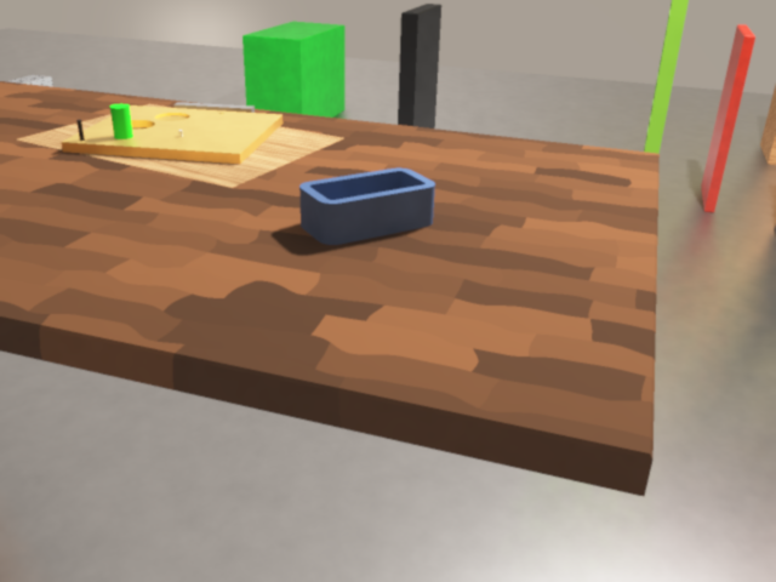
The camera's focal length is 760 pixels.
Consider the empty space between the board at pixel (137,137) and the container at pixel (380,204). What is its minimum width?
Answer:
Around 19cm.
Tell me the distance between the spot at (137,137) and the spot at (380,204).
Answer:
Around 38cm.
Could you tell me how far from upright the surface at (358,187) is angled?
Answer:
Around 0 degrees.
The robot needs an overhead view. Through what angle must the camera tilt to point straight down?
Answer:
Around 63 degrees.
